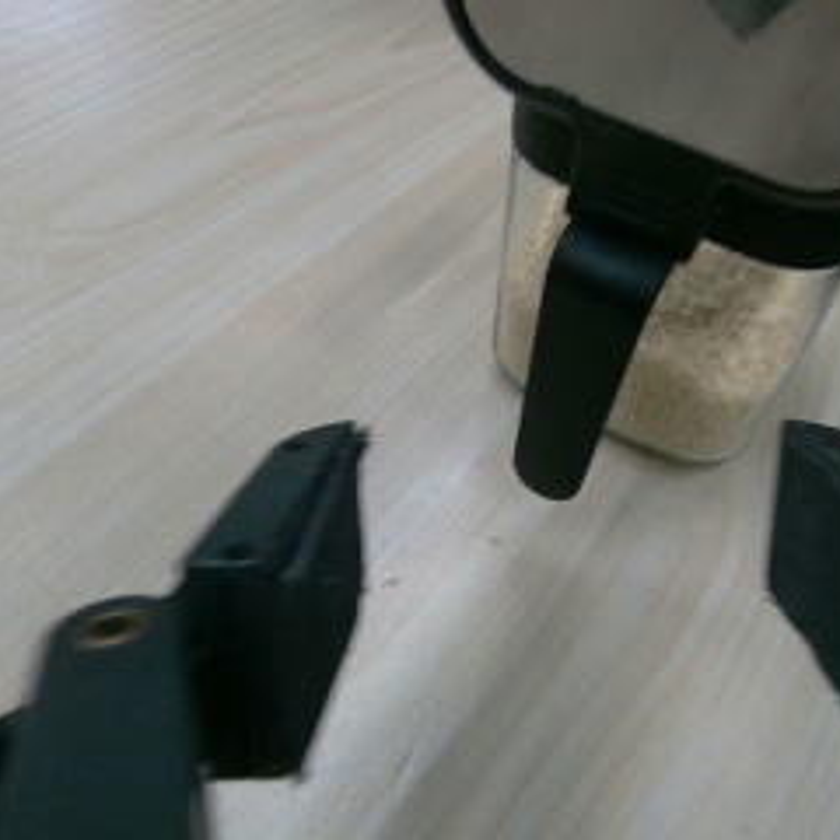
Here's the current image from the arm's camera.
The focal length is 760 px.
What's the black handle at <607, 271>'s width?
0.7 inches.

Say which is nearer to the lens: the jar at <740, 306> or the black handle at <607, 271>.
The black handle.

